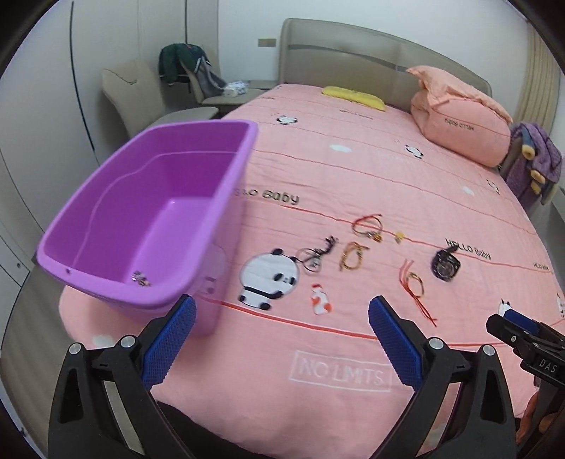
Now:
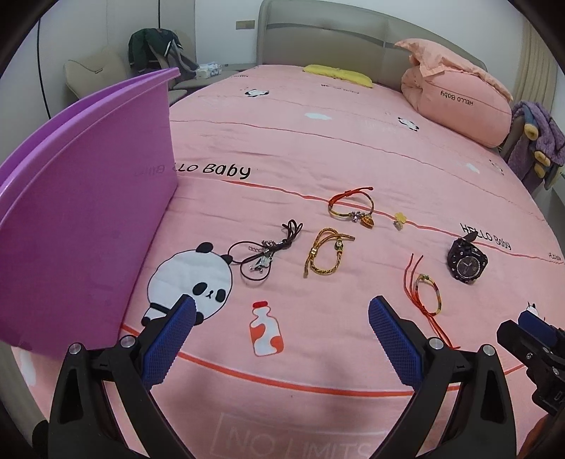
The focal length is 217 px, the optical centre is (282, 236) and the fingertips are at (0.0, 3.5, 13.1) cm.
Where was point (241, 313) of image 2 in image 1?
[305, 290]
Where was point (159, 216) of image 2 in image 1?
[238, 229]
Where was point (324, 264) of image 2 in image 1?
[351, 263]
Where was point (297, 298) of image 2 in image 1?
[336, 282]
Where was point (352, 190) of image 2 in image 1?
[368, 216]
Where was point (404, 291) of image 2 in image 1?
[399, 282]
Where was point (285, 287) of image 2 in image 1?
[329, 276]
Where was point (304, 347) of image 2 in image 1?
[342, 310]
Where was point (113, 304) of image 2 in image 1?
[215, 289]
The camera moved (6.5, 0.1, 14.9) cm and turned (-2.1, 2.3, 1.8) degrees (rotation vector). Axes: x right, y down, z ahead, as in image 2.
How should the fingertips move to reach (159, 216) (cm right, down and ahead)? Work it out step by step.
Match in image 1: (238, 229)
Lens distortion: too large to triangulate
Estimated depth ≈ 25.4 cm
Right of the camera ≈ -16.4 cm
Down from the camera ≈ -2.6 cm
From the fingertips = (right, down, depth) − fingertips = (-16.4, -2.6, 25.4) − (0.0, 3.5, 13.1) = (-16.4, -6.1, 12.3) cm
Between the fingers? no
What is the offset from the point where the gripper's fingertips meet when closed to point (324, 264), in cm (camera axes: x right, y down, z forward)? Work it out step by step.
Match in image 1: (351, 263)
Lens distortion: too large to triangulate
Estimated depth ≈ 23.5 cm
Right of the camera = (x − centre x) × depth ÷ focal length = (324 − 282) × 23.5 ÷ 217 = 4.5 cm
Down from the camera = (y − centre y) × depth ÷ focal length = (264 − 236) × 23.5 ÷ 217 = 3.0 cm
From the fingertips = (right, down, depth) − fingertips = (4.5, 3.0, 23.5) − (0.0, 3.5, 13.1) = (4.5, -0.5, 10.4) cm
Between the fingers? no
